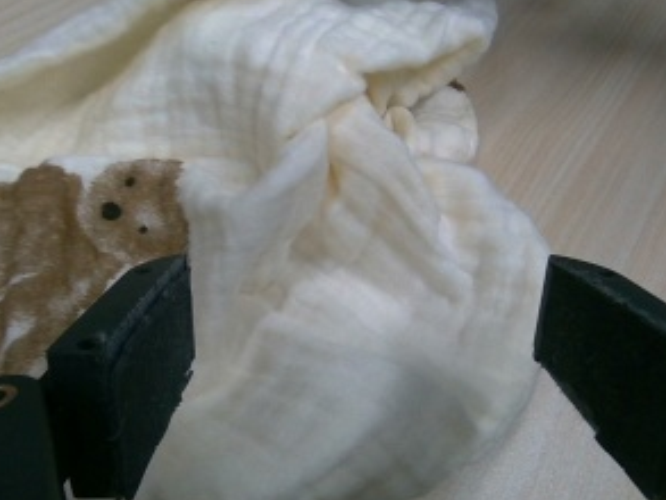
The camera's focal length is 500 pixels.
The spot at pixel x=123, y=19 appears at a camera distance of 5.8in.
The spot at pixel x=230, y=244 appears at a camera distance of 4.5in.
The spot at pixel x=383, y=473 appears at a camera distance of 4.8in.
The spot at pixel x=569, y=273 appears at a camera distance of 3.5in.
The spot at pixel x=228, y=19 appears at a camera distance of 5.4in.
